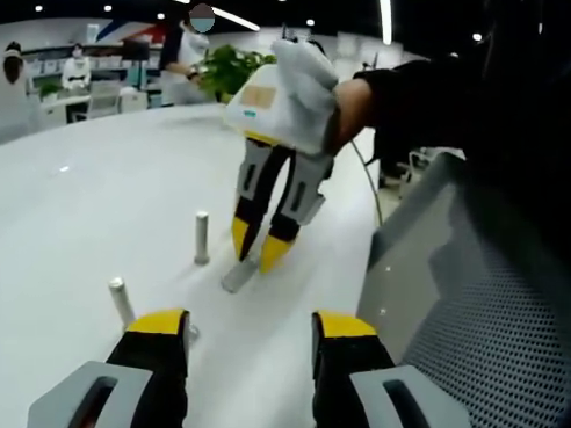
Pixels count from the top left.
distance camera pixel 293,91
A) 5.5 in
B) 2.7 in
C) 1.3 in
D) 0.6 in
A) 5.5 in
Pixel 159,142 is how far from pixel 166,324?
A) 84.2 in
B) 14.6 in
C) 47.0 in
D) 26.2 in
D) 26.2 in
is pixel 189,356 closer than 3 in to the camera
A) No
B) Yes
A) No
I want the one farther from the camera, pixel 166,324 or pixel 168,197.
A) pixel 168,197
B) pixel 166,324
A) pixel 168,197
